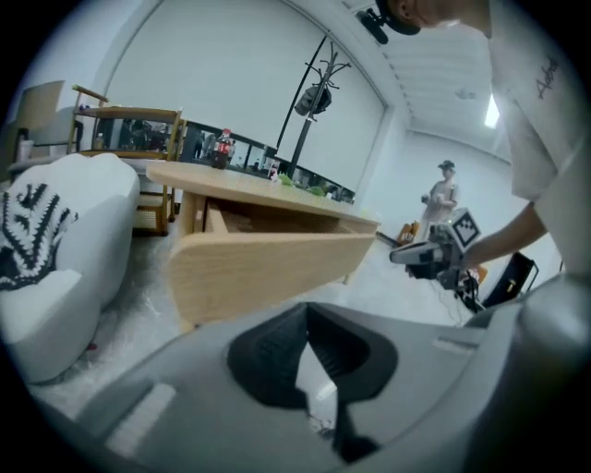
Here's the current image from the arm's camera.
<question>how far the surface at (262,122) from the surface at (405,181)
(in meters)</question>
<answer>The estimated distance from the surface at (405,181) to the surface at (262,122) is 3.17 m.</answer>
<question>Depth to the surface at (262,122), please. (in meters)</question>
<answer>From where the picture was taken, the surface at (262,122) is about 1.13 m away.</answer>
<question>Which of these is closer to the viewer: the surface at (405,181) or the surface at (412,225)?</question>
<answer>Looking at the surface at (405,181) and the surface at (412,225), the camera sits closer to the surface at (412,225).</answer>
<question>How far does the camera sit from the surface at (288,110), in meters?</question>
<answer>Along the camera's viewing axis, the surface at (288,110) is 1.20 m out.</answer>
